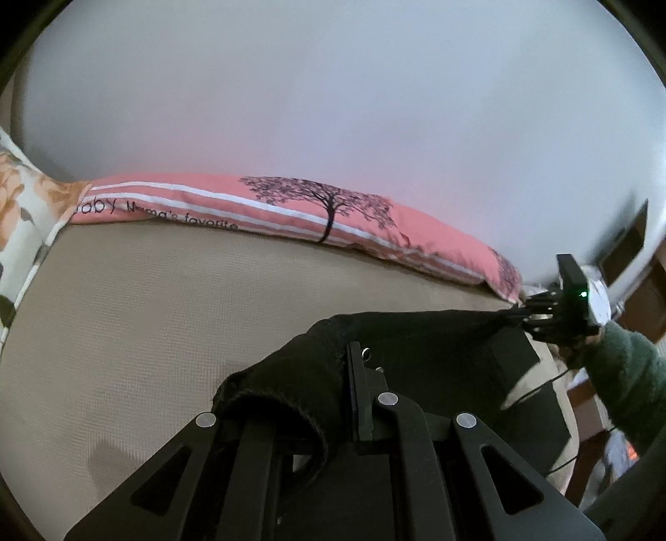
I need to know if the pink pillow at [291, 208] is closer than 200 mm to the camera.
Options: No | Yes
No
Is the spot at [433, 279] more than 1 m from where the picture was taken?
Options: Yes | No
No
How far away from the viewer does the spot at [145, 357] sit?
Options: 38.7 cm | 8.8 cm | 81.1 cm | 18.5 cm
18.5 cm
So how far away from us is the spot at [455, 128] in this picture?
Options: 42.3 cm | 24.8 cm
42.3 cm
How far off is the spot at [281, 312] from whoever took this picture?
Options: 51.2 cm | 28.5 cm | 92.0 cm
28.5 cm
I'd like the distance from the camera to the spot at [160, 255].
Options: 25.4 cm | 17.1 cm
25.4 cm
